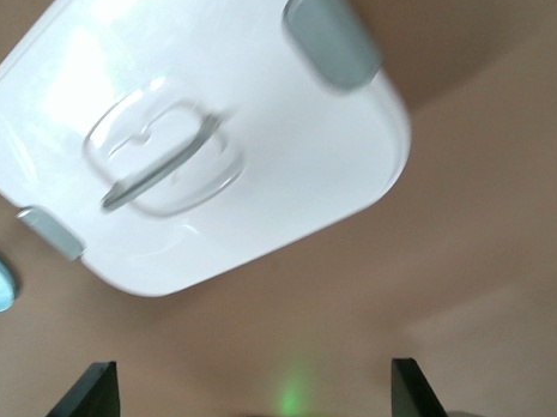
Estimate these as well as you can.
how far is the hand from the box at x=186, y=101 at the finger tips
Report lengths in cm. The box at x=186, y=101 is 21.1 cm away.
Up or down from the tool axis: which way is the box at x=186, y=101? Move up.
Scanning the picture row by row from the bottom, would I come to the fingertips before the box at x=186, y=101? Yes.
